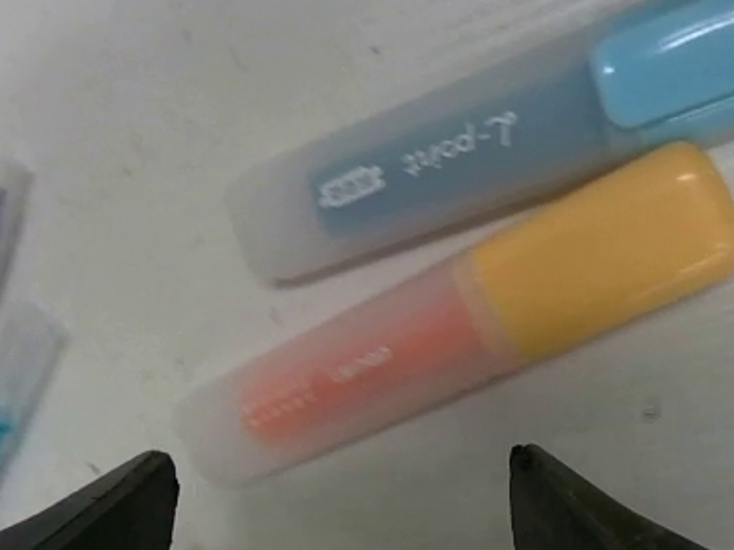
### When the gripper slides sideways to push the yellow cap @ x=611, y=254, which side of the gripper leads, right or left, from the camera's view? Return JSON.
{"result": "right"}

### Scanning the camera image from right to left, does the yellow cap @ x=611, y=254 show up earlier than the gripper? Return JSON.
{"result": "yes"}

